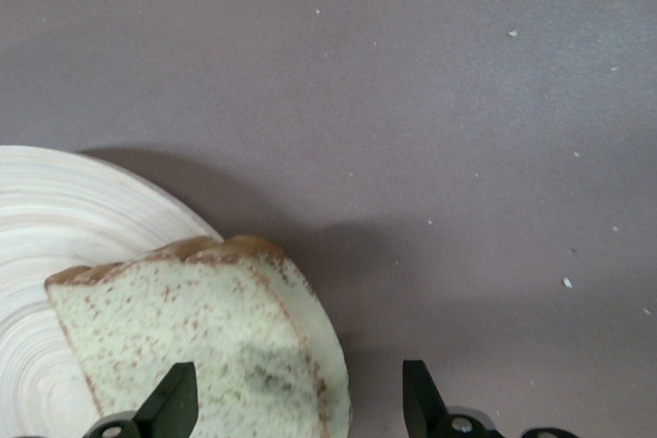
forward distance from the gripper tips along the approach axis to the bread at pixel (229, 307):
11 mm.
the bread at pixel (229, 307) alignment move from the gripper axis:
28 mm left, 23 mm up.
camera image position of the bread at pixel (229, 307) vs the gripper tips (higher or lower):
Higher.
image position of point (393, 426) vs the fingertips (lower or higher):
Lower.
